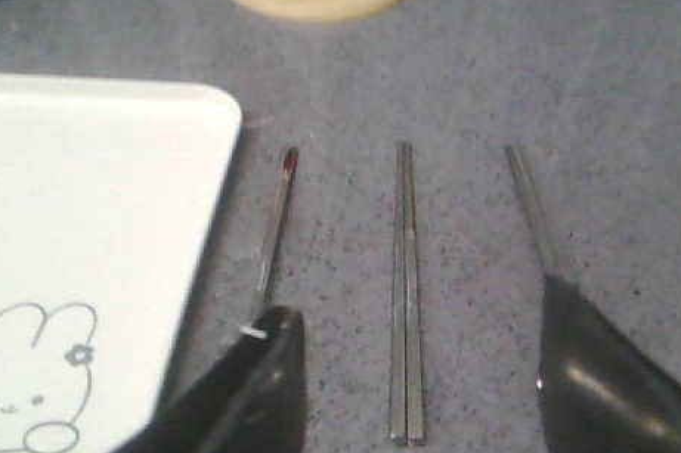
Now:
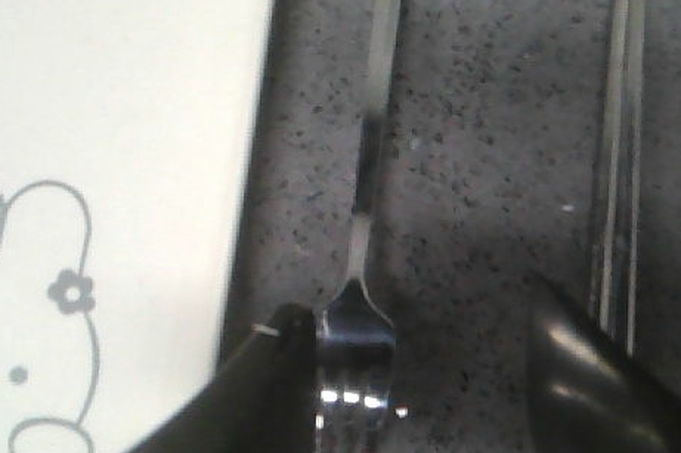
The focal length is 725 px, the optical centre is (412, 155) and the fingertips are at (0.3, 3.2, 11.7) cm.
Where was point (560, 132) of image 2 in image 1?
[373, 263]
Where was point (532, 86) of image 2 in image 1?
[356, 244]
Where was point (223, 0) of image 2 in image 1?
[187, 219]
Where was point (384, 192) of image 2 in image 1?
[272, 296]
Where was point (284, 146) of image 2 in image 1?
[215, 280]
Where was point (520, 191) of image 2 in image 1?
[352, 290]
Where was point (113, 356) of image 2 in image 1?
[100, 384]
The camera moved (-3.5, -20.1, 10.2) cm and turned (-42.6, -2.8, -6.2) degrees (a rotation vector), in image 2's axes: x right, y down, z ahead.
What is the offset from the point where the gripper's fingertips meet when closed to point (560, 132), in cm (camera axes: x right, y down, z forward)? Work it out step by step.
Match in image 1: (373, 263)
Lens distortion: small
With the camera's turn undone = (373, 263) rotated by (42.6, 2.8, 6.2) degrees = (427, -339)
Shift in y = -339 - 132 = -471 px
Pixels from centre = -339 - 155 = -494 px
Depth = (focal length * move down - pixels from centre * move ahead) / shift = (725 * (-20.1) - (-494) * 10.2) / (-471) = (-14572.5 - (-5038.8)) / (-471) = -9533.7 / (-471) = 20.2 cm
Right of the camera = (x - centre x) * depth / focal length = (560 - 412) * 20.2 / 725 = 4.1 cm
Down from the camera = (y - centre y) * depth / focal length = (132 - 155) * 20.2 / 725 = -0.6 cm
From the fingertips = (right, down, depth) - fingertips = (4.1, -0.6, 20.2) - (0.3, 3.2, 11.7) = (3.8, -3.8, 8.5) cm
Would closing now pinch that exact spot? no
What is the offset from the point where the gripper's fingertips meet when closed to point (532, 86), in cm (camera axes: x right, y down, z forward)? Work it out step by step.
Match in image 1: (356, 244)
Lens distortion: small
With the camera's turn undone = (356, 244) rotated by (42.6, 2.8, 6.2) degrees = (409, -369)
Shift in y = -369 - 86 = -455 px
Pixels from centre = -369 - 155 = -524 px
Depth = (focal length * move down - pixels from centre * move ahead) / shift = (725 * (-20.1) - (-524) * 10.2) / (-455) = (-14572.5 - (-5344.8)) / (-455) = -9227.7 / (-455) = 20.3 cm
Right of the camera = (x - centre x) * depth / focal length = (532 - 412) * 20.3 / 725 = 3.4 cm
Down from the camera = (y - centre y) * depth / focal length = (86 - 155) * 20.3 / 725 = -1.9 cm
From the fingertips = (right, down, depth) - fingertips = (3.4, -1.9, 20.3) - (0.3, 3.2, 11.7) = (3.1, -5.1, 8.6) cm
Would closing now pinch that exact spot? no
